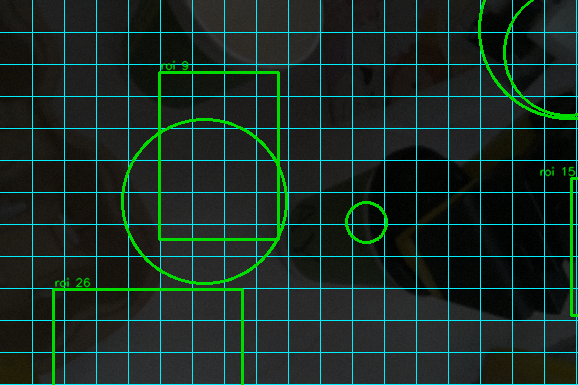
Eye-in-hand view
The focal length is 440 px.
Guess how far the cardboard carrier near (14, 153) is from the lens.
approx. 20.0 cm
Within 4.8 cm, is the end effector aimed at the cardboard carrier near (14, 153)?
no
